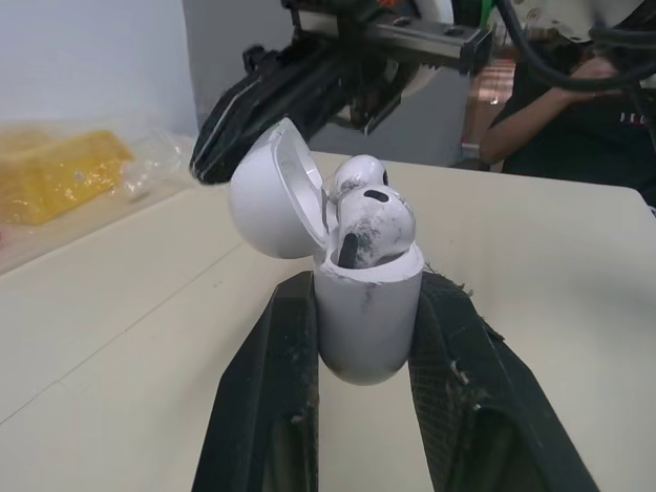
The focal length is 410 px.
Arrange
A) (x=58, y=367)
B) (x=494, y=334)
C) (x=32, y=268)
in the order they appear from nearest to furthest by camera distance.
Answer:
(x=494, y=334) → (x=58, y=367) → (x=32, y=268)

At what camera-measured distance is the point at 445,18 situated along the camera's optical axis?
171mm

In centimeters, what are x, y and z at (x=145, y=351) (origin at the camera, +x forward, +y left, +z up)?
(26.8, 12.0, -7.0)

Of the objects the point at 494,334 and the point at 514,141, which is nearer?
the point at 494,334

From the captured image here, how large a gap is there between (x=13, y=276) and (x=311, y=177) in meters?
0.389

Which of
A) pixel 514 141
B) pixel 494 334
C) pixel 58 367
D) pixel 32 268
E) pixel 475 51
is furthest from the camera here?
pixel 514 141

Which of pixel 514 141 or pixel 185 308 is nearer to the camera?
pixel 185 308

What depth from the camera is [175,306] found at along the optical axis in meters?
0.312

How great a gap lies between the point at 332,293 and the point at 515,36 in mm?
170

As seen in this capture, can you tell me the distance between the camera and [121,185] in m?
0.540

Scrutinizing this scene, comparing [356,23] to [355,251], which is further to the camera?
[356,23]

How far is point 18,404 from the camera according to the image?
0.231m

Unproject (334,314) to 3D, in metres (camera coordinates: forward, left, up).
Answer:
(0.074, -0.001, -0.012)

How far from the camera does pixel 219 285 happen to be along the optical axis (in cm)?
33.7

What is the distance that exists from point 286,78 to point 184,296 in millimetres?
225

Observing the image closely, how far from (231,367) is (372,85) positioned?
0.470 feet

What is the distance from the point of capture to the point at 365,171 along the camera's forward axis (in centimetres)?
8.2

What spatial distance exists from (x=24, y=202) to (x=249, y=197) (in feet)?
1.638

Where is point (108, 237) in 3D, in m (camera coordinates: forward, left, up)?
(0.424, 0.228, 0.009)

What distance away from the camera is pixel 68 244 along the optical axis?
41.1 centimetres

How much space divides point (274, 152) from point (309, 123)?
0.274 feet

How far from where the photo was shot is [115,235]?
42.7cm

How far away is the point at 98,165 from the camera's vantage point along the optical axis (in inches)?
21.12
